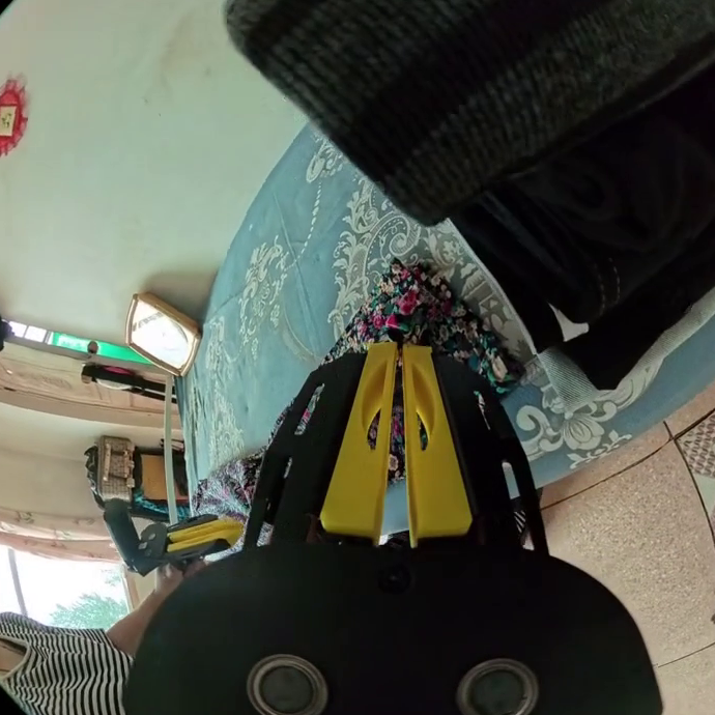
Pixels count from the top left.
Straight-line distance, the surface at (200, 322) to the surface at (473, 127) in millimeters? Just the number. 1688
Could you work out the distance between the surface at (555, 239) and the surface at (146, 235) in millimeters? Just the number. 1482
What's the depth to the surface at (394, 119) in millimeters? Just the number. 43
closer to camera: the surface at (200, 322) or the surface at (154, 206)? surface at (154, 206)
